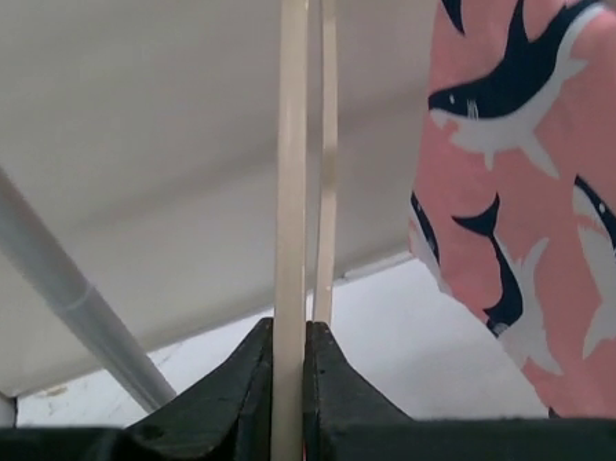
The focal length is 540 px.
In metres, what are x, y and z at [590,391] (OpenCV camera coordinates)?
(0.167, 0.095, 0.309)

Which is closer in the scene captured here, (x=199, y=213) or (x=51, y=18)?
(x=51, y=18)

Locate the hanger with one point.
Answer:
(292, 141)

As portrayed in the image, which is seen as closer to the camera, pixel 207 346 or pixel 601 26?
pixel 601 26

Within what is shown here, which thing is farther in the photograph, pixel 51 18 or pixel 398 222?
pixel 398 222

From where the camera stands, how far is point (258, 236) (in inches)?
26.88

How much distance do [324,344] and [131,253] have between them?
0.57m

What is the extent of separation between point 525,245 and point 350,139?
315mm

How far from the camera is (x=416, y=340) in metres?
0.68

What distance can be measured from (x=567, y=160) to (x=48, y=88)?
0.42m

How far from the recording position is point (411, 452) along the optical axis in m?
0.03

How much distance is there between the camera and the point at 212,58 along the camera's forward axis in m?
0.50

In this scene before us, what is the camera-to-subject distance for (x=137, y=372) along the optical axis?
0.30m

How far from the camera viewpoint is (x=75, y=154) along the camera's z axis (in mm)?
534

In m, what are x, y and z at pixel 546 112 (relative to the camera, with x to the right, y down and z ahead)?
(0.128, -0.063, 0.292)

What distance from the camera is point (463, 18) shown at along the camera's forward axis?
0.34 metres

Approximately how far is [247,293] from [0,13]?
0.44 m

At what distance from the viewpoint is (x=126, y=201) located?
589mm
